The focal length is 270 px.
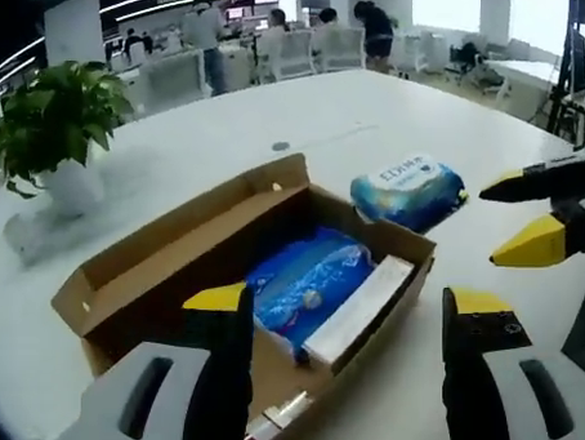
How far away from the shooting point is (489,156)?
455 millimetres

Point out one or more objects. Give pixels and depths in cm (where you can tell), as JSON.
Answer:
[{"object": "potted green plant", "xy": [52, 127]}, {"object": "white table", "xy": [342, 133], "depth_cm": 59.2}, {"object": "blue wet-wipe pack", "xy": [406, 189], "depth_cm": 31.4}, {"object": "open cardboard shoe box", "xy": [161, 262], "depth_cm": 32.6}, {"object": "blue soft pack", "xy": [303, 285], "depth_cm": 23.5}]

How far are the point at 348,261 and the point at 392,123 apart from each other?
49.4 cm

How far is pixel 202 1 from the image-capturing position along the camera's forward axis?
200.8 centimetres

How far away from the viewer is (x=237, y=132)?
65.9 cm

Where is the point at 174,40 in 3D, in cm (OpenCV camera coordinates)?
(-247.7, -326.5, 412.6)

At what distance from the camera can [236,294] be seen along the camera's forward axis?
10.4 centimetres

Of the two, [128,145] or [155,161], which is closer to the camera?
[155,161]

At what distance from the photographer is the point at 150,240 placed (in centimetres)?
34.0

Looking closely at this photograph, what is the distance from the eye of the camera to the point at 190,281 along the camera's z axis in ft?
0.77

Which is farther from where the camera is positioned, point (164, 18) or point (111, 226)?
point (164, 18)

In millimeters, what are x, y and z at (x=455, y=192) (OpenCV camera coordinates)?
(238, -34, 351)

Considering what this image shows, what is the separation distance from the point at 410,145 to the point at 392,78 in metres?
0.65

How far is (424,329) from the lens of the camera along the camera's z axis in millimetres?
240

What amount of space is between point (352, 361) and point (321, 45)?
10.427 feet

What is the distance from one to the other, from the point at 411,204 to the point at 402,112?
470 mm

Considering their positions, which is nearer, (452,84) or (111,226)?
(111,226)

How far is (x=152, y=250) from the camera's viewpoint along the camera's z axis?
0.34m
